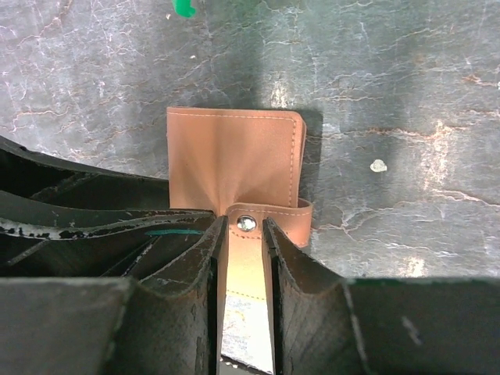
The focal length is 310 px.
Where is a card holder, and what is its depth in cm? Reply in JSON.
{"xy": [235, 159], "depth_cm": 15.1}
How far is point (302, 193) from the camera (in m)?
0.163
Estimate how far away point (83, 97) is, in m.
0.207
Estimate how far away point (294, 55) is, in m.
0.146
